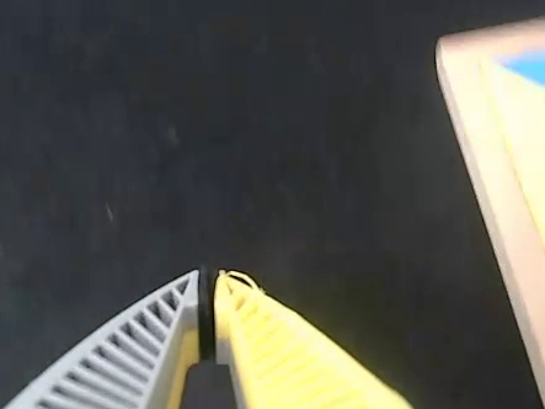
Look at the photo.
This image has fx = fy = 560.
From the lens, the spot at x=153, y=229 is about 0.17 m away.
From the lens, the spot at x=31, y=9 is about 0.19 m away.
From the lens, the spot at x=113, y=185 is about 0.17 m away.
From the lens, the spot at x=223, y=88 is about 0.18 m away.
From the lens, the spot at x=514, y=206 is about 0.16 m away.
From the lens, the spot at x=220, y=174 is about 0.17 m away.
